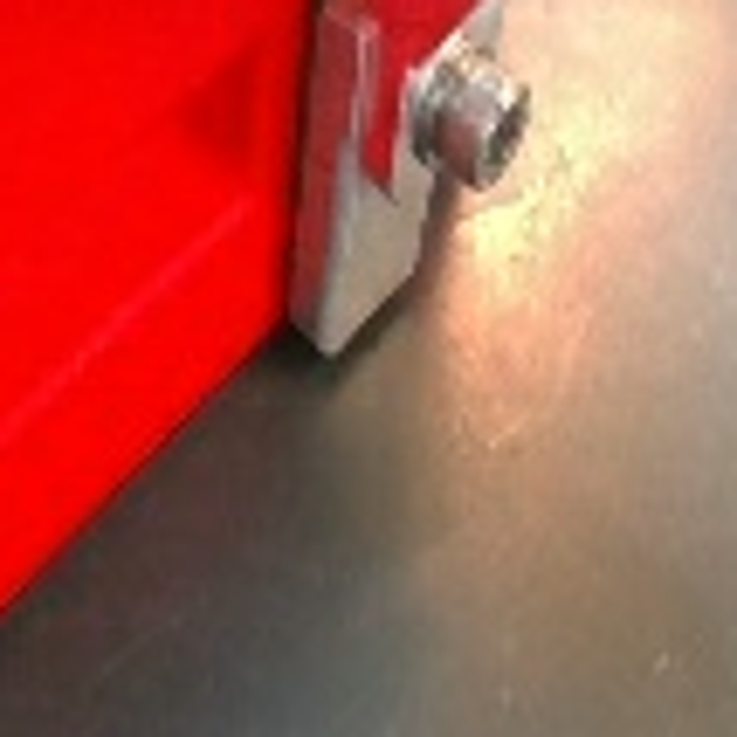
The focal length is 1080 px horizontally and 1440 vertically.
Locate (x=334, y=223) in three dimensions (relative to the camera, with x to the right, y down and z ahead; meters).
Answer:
(-0.004, -0.013, 0.130)

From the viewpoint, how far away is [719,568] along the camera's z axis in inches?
5.39

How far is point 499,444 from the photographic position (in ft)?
0.466

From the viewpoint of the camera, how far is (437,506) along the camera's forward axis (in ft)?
0.447

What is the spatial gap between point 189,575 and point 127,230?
0.032 metres

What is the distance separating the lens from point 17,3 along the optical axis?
0.082 metres

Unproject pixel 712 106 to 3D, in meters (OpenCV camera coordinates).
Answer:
(0.053, -0.030, 0.180)

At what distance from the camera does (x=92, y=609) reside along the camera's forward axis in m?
0.123

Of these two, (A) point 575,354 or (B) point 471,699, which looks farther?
(A) point 575,354

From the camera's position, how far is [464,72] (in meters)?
0.121

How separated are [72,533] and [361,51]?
53mm

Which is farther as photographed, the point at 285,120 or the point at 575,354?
the point at 575,354

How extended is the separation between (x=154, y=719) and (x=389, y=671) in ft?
0.088

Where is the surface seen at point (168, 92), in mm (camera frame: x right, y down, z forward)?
(-19, -20, 103)

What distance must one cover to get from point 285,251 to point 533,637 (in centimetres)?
4.6

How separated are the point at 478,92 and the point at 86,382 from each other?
4.9cm

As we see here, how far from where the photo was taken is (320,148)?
0.125 m

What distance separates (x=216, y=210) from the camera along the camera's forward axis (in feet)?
0.404

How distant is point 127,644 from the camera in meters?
0.121
